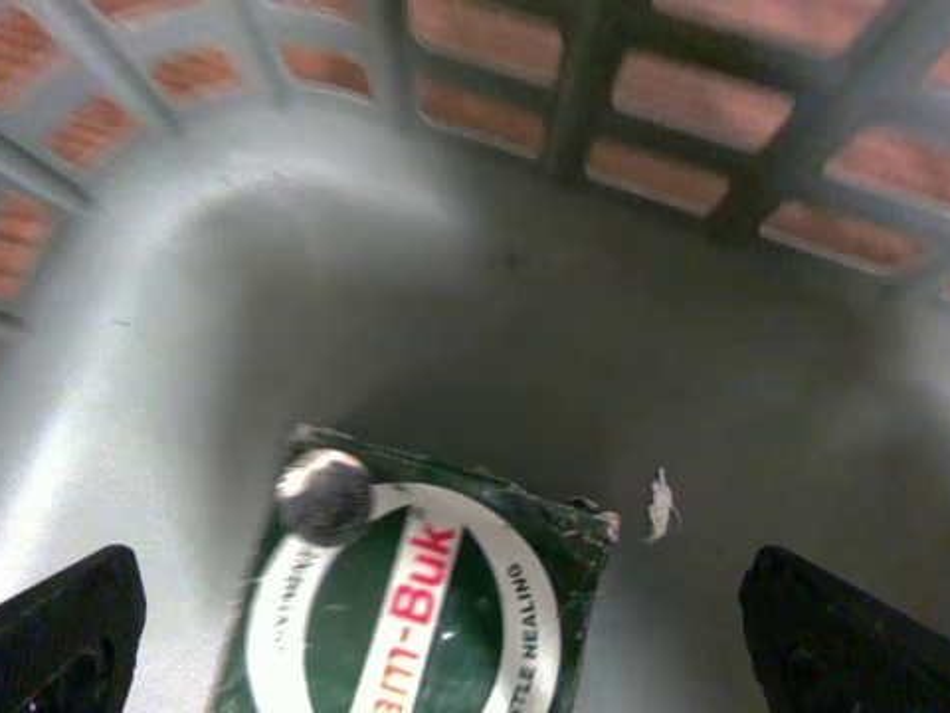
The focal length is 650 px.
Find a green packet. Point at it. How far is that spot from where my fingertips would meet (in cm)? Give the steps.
Where the fingertips would meet: at (430, 585), depth: about 9.5 cm
Green packet: at (424, 620), depth: about 11.6 cm
Ahead = object depth - fingertip depth = 11.6 - 9.5 = 2.1 cm
Right of the fingertips: about -0.1 cm
Down from the fingertips: about 1.4 cm
Total distance = sqrt(ahead^2 + right^2 + down^2) = sqrt(2.1^2 + (-0.1)^2 + 1.4^2) = 2.5 cm
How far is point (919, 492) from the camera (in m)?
0.133
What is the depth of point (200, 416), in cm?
14.5
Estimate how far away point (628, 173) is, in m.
0.126
